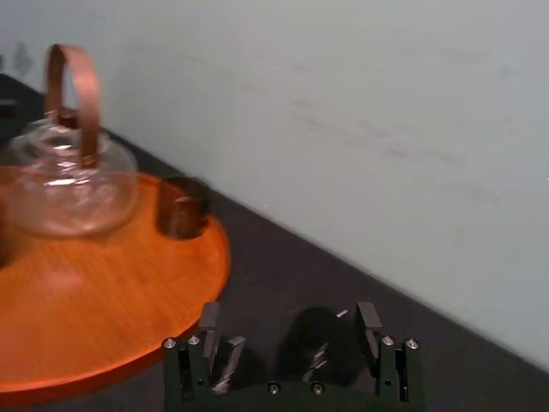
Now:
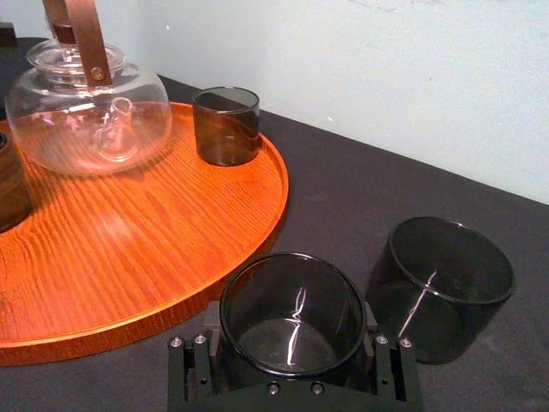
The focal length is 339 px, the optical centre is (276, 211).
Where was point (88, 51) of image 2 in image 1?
[86, 144]
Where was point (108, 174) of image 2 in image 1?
[74, 237]
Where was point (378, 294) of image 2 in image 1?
[283, 365]
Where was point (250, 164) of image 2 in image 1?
[197, 240]
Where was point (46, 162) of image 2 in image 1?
[21, 222]
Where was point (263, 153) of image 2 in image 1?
[209, 232]
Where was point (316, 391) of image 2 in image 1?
on the gripper
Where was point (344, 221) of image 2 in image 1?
[267, 301]
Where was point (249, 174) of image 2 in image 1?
[195, 250]
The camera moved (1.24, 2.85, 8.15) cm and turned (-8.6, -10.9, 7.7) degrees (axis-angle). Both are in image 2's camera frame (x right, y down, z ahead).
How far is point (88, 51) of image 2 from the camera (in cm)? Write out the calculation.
Match in image 1: (86, 144)
Lens distortion: small
Corrected for the turn = (86, 144) rotated by (8.6, 10.9, -7.7) degrees = (149, 118)
Disparity in y = 118 - 51 = 67 px
Pixels from centre = 118 - 211 = -93 px
Depth = (focal length * move down - pixels from centre * move ahead) / disparity = (339 * 2.85 - (-93) * 8.15) / 67 = (966.15 - (-757.95)) / 67 = 1724.1 / 67 = 25.7 cm
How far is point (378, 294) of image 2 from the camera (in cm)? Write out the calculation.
Match in image 1: (283, 365)
Lens distortion: small
Corrected for the turn = (283, 365) rotated by (8.6, 10.9, -7.7) degrees = (363, 304)
Disparity in x = 363 - 378 = -15 px
Pixels from centre = 363 - 276 = 87 px
Depth = (focal length * move right - pixels from centre * move ahead) / disparity = (339 * 1.24 - 87 * 8.15) / (-15) = (420.36 - 709.05) / (-15) = -288.69 / (-15) = 19.2 cm
